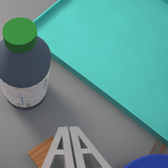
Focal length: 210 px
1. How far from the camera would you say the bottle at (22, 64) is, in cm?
18.5 cm
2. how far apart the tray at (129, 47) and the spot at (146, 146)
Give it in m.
0.165 m
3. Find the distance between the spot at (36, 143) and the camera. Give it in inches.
10.6 in
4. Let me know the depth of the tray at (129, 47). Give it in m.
0.359 m
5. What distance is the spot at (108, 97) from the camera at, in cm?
30.6 cm
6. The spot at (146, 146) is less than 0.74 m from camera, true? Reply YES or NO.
YES
